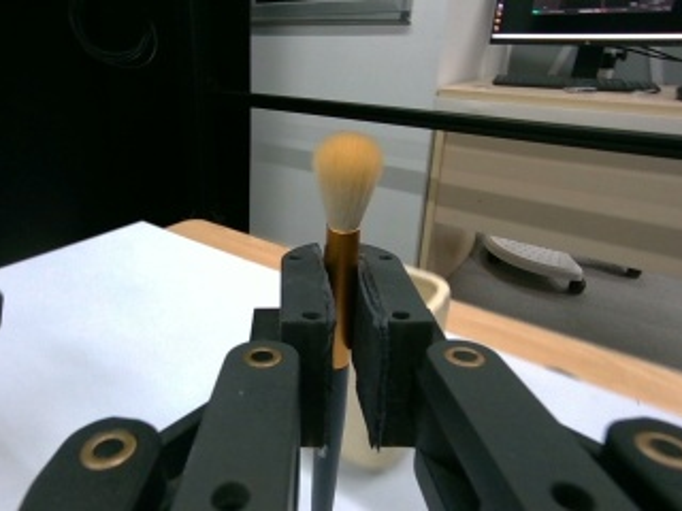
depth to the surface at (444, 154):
148.0 centimetres
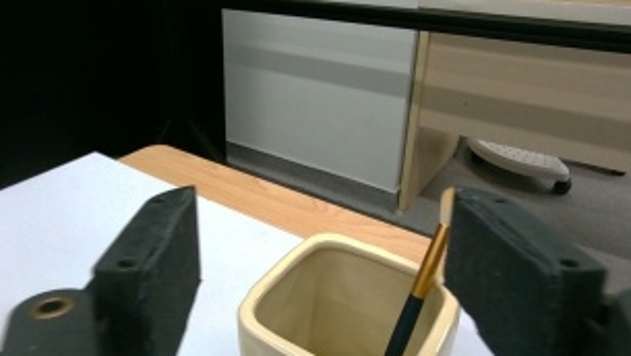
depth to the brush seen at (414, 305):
19.9 centimetres
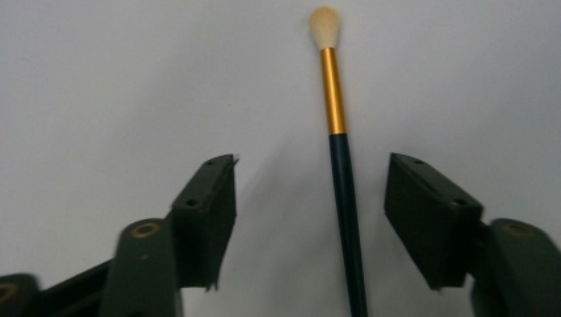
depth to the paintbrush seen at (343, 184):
11.5 centimetres
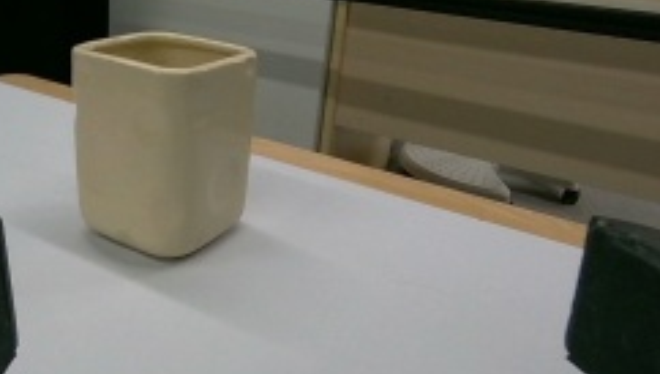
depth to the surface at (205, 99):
28.7 centimetres
